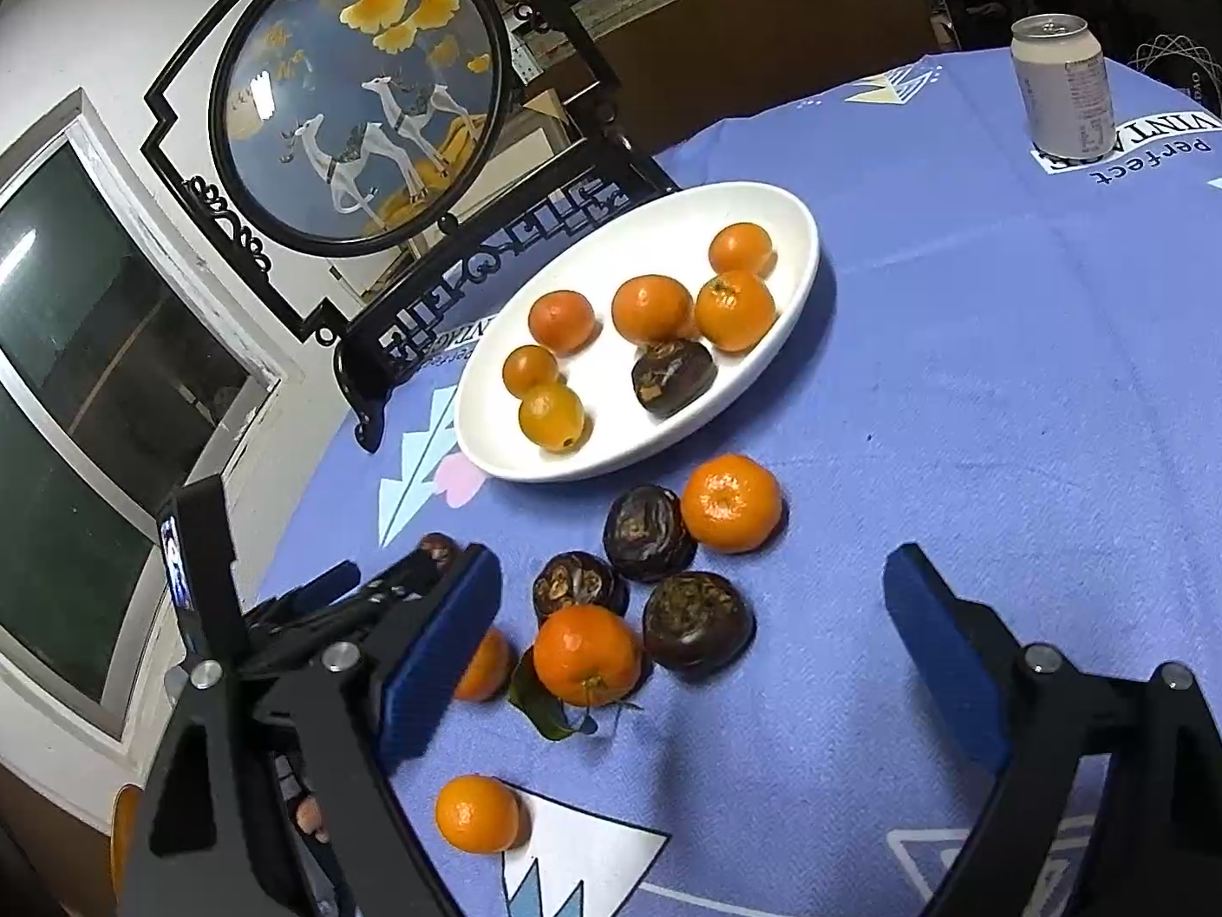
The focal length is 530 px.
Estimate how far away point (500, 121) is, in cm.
39.7
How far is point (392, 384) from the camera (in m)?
0.51
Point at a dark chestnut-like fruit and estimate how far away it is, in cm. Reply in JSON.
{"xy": [649, 541], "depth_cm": 20.7}
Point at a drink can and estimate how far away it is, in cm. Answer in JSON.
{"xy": [1059, 60], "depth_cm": 20.6}
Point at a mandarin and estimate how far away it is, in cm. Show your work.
Pixel: (731, 502)
Endpoints: (689, 478), (773, 529)
Size in pixels = √((773 - 689)² + (529 - 478)²) = 98 px
Physical size ≈ 3.8 cm
Distance = focal length × physical size / size in pixels = 530 × 3.8 / 98 = 20.6 cm
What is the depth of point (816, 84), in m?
0.93
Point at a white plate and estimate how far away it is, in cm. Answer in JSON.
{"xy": [663, 236], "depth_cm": 39.1}
